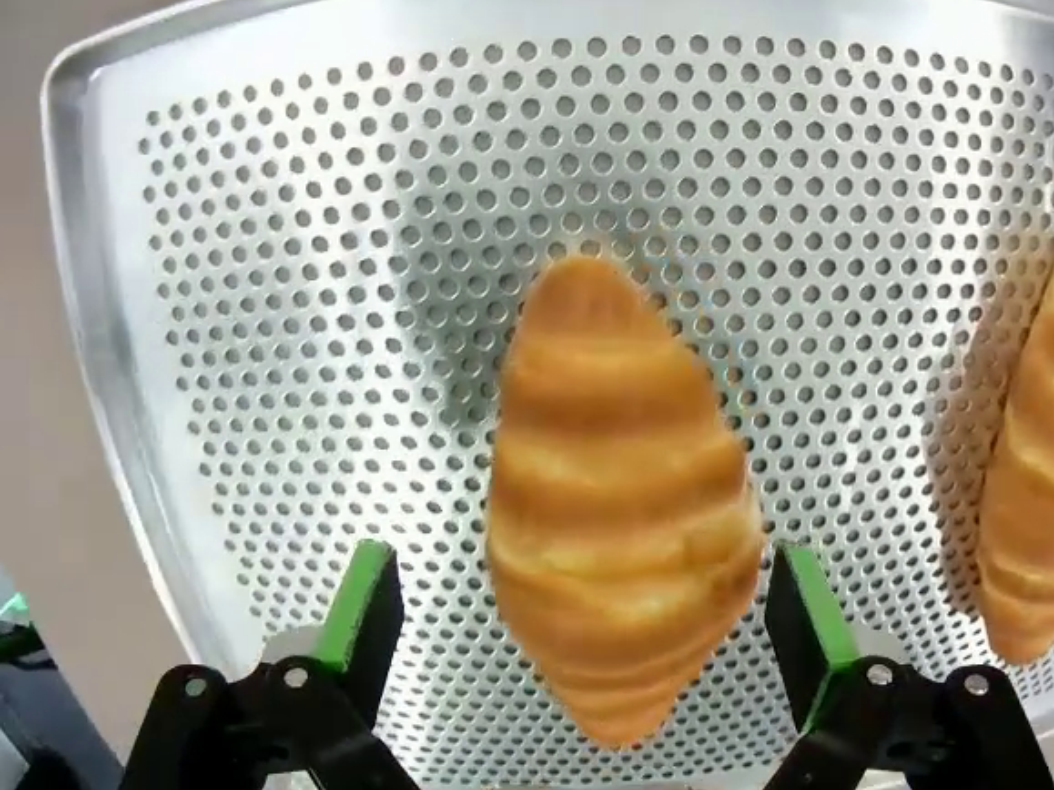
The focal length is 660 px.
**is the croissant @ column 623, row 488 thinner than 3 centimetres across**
Nope

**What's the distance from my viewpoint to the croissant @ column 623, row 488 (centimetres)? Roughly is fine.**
Depth: 14 centimetres.

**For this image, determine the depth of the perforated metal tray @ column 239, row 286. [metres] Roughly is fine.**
0.16 metres or so.

